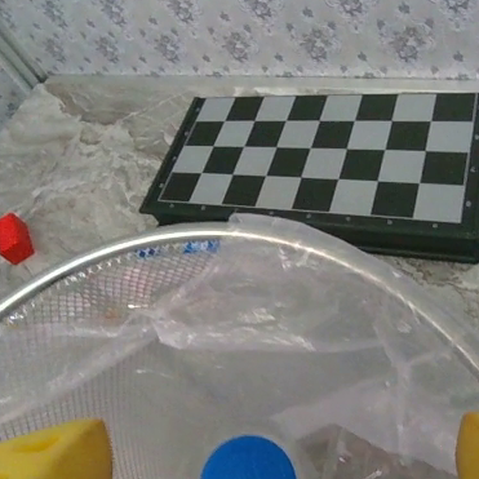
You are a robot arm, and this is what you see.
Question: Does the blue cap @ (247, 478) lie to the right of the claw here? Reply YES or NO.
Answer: NO

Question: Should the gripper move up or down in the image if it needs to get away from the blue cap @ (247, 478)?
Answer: up

